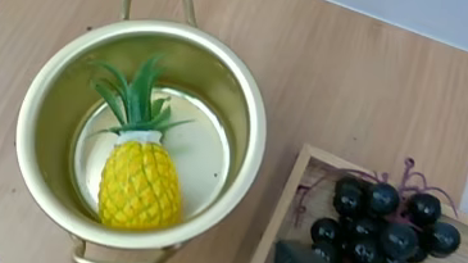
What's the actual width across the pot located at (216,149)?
16.5 centimetres
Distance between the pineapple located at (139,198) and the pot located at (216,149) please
9.1 centimetres
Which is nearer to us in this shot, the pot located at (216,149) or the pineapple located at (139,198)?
the pineapple
